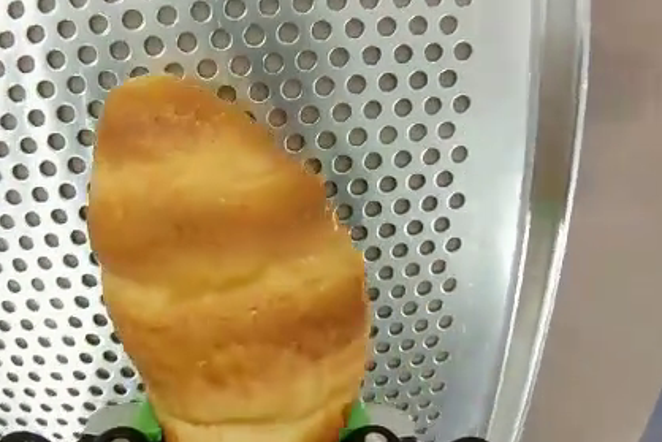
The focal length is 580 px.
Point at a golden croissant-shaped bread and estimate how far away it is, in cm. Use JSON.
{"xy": [235, 287], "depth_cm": 10.0}
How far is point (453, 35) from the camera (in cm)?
13.5
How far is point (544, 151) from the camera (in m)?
0.147
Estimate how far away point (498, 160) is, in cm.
15.0
